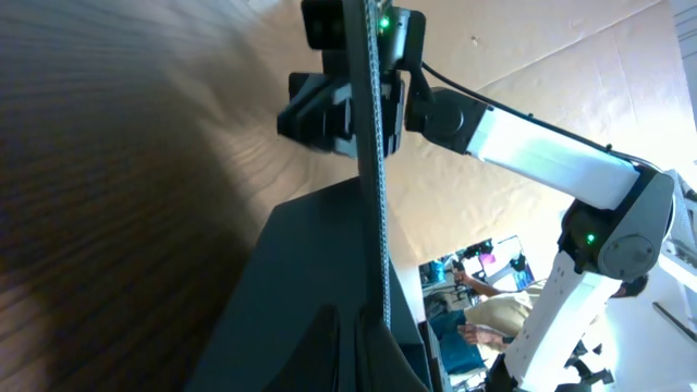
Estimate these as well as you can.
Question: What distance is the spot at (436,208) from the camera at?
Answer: It's about 101.3 centimeters away.

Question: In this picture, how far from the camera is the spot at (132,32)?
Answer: Depth: 25.3 centimeters.

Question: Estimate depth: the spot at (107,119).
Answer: Looks like 20.0 centimeters.

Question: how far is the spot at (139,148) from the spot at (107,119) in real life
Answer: Straight line: 2.3 centimeters.

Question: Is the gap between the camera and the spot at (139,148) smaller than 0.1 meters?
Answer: No.

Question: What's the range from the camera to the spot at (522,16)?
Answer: I'd estimate 82.7 centimeters.

